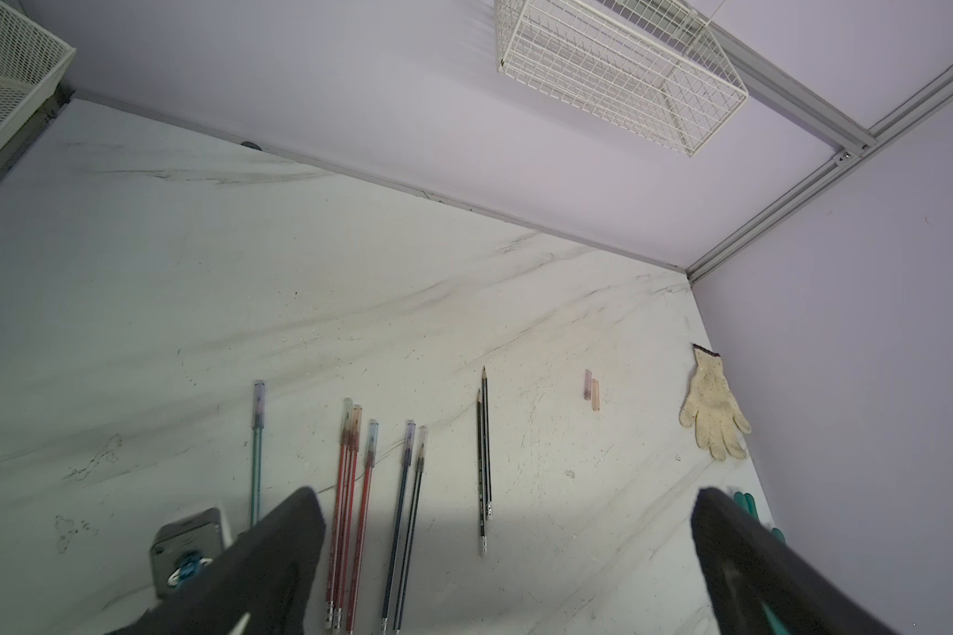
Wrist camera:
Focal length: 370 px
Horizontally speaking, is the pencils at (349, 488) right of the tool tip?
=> no
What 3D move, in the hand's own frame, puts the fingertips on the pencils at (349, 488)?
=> left: 7.0 inches, then down: 10.6 inches, then forward: 8.4 inches
